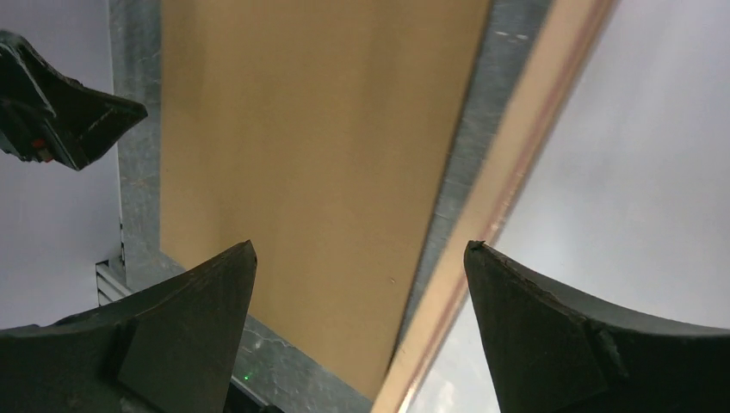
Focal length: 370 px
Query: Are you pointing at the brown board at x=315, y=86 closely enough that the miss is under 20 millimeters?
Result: nope
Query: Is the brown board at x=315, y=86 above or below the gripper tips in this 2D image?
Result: The brown board at x=315, y=86 appears above the gripper tips in the 2D image.
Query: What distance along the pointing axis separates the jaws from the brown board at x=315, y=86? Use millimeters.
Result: Looks like 155 millimeters.
